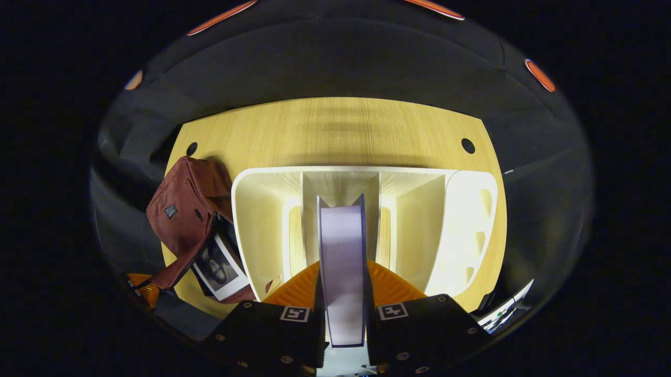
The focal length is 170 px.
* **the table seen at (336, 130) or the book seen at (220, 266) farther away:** the table
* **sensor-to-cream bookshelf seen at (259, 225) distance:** 23.7cm
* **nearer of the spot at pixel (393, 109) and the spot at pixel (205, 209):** the spot at pixel (205, 209)
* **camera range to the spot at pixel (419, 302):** 6.1cm
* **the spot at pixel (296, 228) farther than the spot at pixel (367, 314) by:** 26.1cm
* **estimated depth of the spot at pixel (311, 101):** 40.6cm
